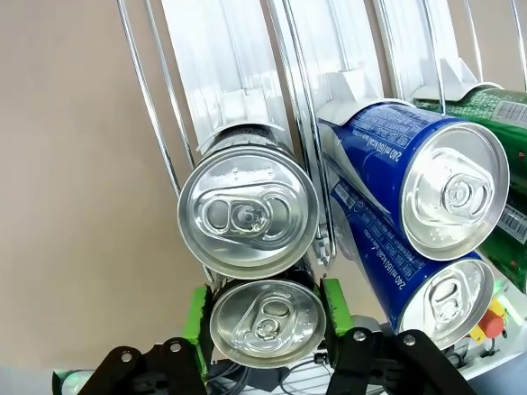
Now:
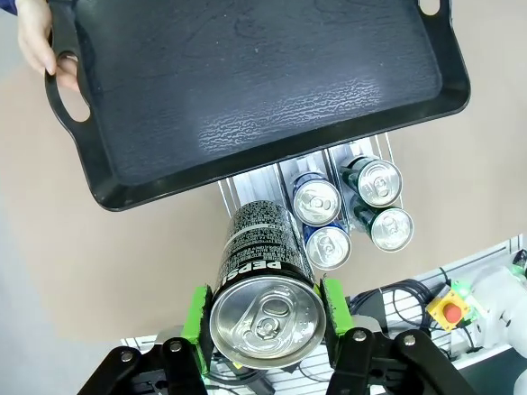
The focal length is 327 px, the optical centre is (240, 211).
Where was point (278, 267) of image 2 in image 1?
moved
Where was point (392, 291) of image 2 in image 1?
hidden
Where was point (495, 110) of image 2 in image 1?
out of view
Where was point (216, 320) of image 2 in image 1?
moved
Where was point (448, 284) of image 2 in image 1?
hidden
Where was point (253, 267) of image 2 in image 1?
moved
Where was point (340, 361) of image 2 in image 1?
on the gripper
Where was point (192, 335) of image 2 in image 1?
on the gripper
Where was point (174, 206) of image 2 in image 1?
[73, 166]
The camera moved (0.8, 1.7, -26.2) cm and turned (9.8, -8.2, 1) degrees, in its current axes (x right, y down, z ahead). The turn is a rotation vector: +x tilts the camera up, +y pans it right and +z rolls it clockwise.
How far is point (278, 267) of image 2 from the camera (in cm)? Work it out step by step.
Same point in image 1: it moved, so can't triangulate
Depth ≈ 13.3 cm
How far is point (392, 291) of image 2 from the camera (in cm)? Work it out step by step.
Same point in image 1: hidden, so can't triangulate
Depth ≈ 65.1 cm
